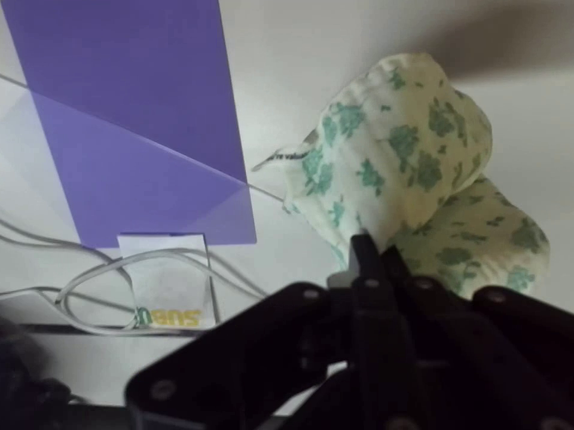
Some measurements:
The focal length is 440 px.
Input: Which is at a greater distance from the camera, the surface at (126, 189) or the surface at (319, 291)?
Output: the surface at (126, 189)
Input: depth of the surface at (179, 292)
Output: 0.633 meters
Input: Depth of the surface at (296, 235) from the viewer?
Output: 0.576 meters
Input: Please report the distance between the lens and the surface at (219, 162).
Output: 0.551 meters
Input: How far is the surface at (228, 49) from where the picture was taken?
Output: 0.495 meters
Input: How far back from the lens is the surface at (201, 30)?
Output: 0.491 meters
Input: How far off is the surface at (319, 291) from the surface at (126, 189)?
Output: 0.518 meters
